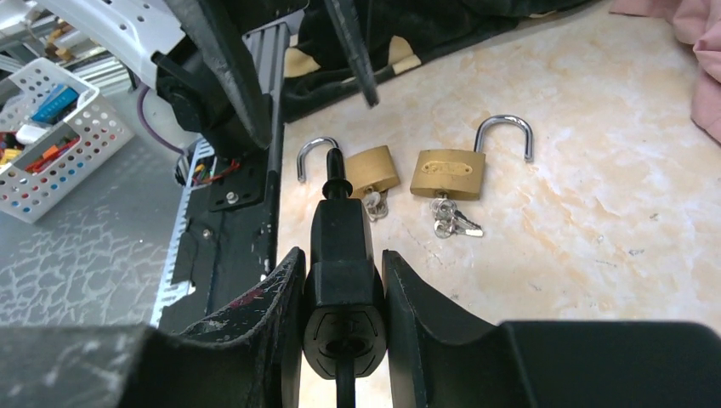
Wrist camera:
The along-axis distance from the fingertips to the brass padlock @ <371, 173> works out to 191 millimeters.
To center on the brass padlock @ <371, 173>, the arm must translate right.
